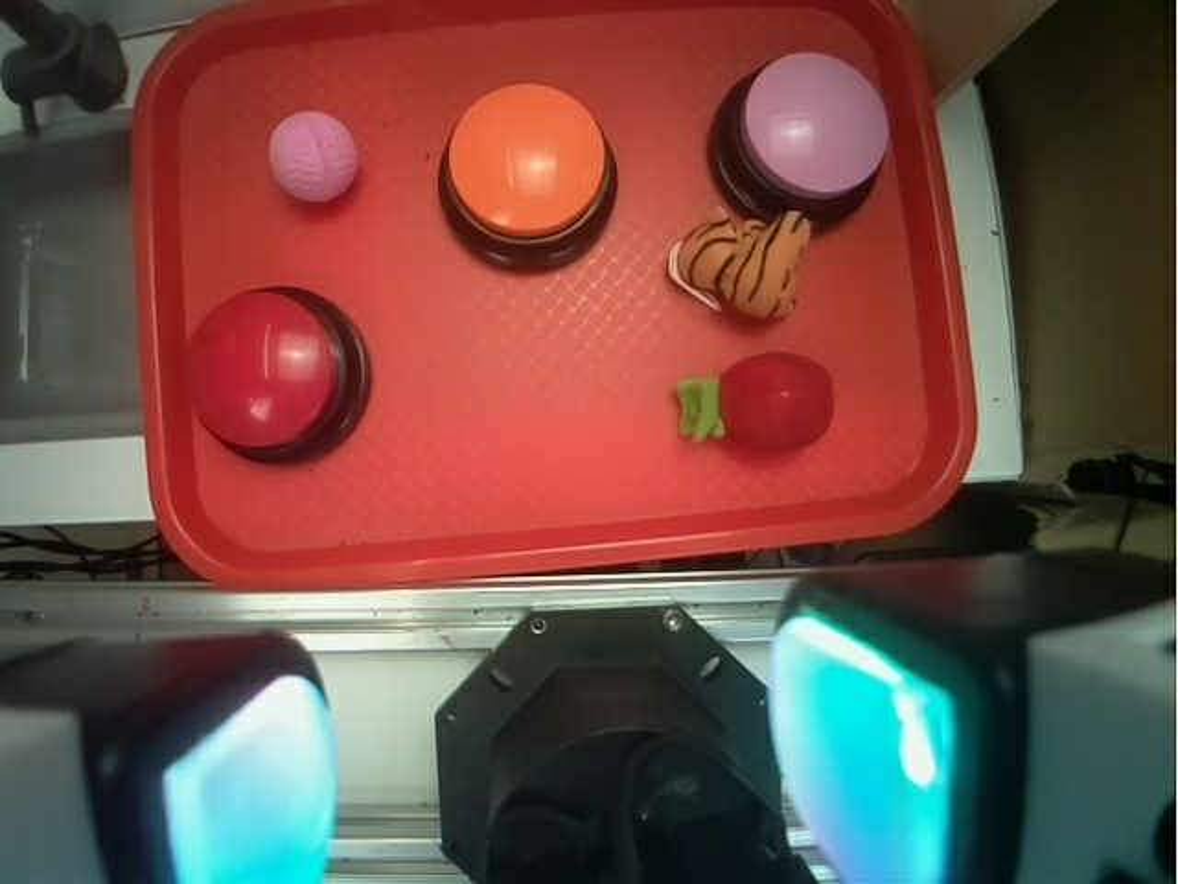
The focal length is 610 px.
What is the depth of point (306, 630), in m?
0.295
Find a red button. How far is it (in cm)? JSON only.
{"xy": [269, 369], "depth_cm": 26.6}
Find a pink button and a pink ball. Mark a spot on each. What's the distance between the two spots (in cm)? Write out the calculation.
Pink button: at (805, 127), depth ≈ 27.4 cm
Pink ball: at (315, 155), depth ≈ 27.2 cm
Offset across the image ≈ 22.7 cm
Depth offset = 27.4 - 27.2 = 0.2 cm
Total distance = sqrt(offset across the image^2 + depth offset^2) = sqrt(22.7^2 + 0.2^2) = 22.7 cm
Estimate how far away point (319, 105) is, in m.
0.305
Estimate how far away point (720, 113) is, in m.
0.299
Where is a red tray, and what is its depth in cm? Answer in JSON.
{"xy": [553, 487], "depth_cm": 30.2}
